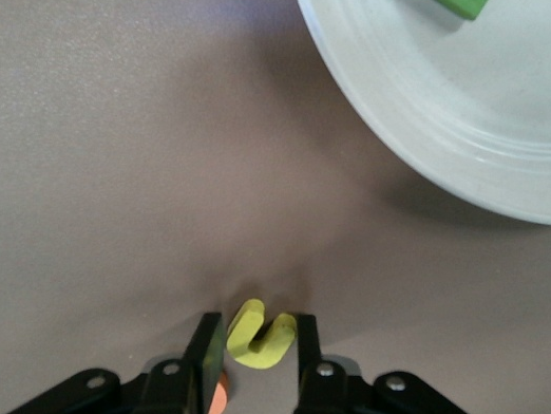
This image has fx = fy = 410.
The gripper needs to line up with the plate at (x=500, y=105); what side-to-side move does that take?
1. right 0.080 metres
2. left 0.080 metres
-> 1
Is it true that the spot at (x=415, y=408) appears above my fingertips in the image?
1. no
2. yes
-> 1
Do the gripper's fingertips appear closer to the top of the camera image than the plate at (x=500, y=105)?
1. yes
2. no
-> 2
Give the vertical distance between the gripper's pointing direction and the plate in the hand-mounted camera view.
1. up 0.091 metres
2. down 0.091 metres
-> 1
